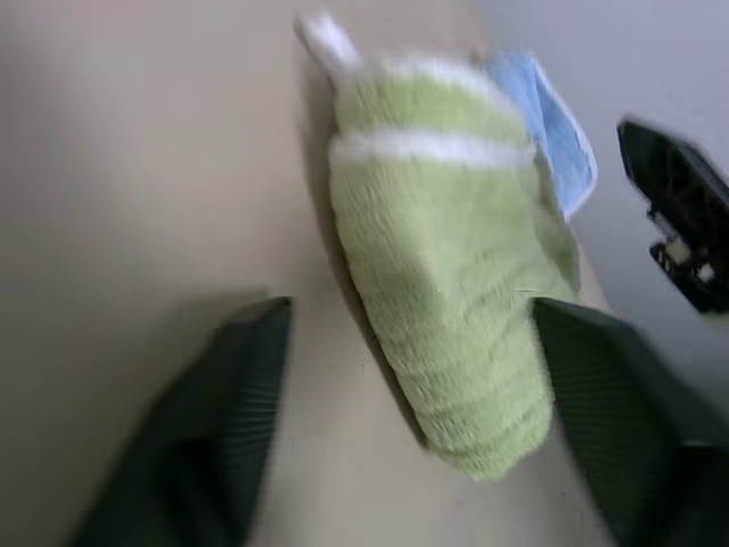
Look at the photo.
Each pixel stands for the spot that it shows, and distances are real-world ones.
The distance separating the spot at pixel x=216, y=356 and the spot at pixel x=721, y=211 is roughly 237mm.
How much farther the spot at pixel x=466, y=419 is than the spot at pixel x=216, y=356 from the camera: 71mm.
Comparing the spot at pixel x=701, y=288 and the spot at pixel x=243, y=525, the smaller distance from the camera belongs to the spot at pixel x=243, y=525.
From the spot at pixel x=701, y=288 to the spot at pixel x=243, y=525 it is 251mm.
